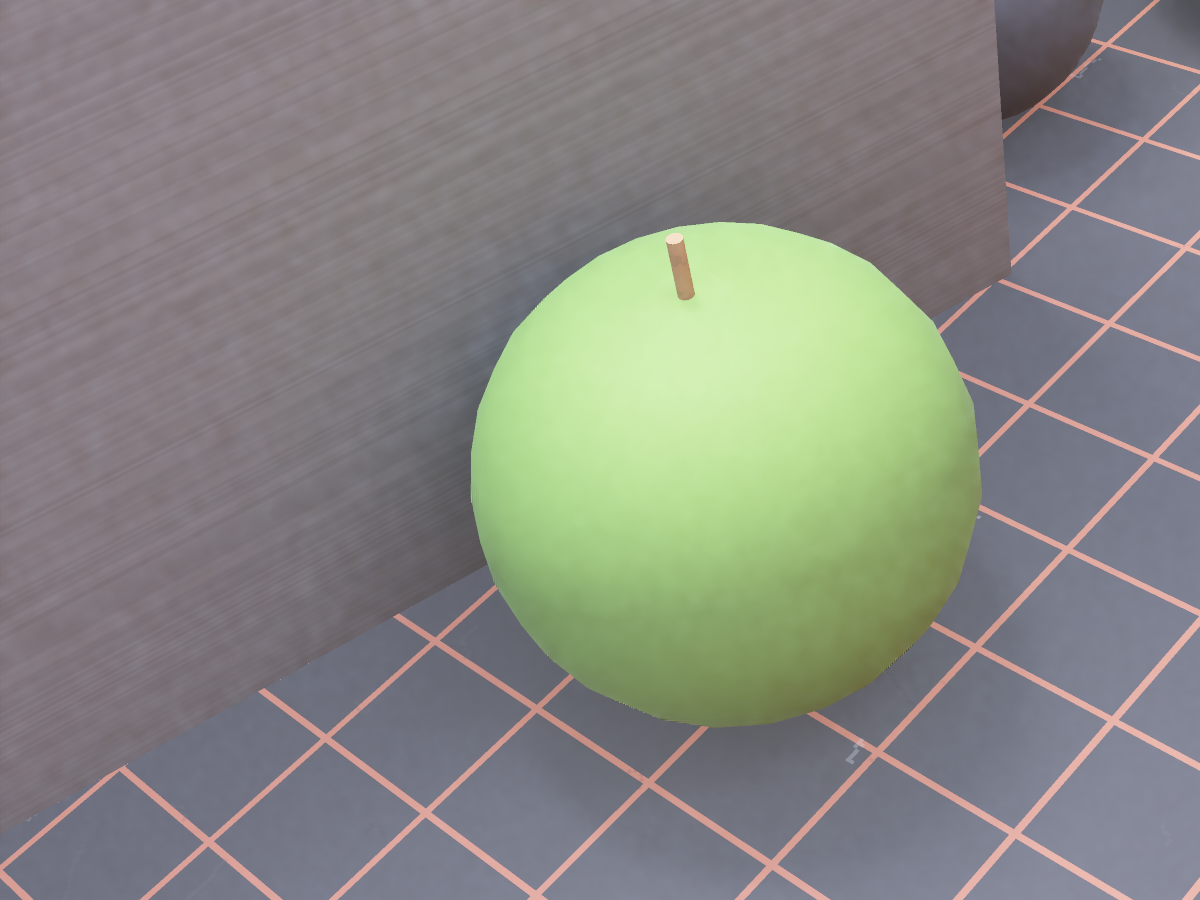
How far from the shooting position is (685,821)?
0.30 meters

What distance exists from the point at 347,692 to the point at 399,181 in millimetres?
91

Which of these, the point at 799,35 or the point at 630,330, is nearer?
the point at 630,330

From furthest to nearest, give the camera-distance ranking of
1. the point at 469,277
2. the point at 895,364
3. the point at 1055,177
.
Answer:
the point at 1055,177
the point at 469,277
the point at 895,364

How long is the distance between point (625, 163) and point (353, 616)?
9.2 cm

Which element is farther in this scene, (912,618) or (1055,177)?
(1055,177)

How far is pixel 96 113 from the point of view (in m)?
0.26

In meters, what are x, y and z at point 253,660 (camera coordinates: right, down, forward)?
(-0.059, 0.036, 0.333)

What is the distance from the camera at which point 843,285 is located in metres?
0.28

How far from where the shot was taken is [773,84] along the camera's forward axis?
0.32 m

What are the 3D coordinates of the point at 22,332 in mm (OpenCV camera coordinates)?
(-82, -17, 276)

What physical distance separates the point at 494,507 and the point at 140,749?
88mm

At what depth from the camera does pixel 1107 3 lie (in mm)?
436

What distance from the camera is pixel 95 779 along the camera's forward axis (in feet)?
1.08

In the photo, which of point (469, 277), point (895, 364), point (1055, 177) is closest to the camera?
point (895, 364)

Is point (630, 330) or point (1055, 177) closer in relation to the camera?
point (630, 330)

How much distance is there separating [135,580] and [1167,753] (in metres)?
0.16

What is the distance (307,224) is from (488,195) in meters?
0.03

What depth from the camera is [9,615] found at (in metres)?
0.30

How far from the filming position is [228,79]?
0.890ft

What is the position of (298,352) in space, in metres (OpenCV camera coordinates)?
(-0.047, -0.015, 0.302)

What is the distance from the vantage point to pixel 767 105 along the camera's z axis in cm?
32.3

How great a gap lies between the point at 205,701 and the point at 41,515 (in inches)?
2.07
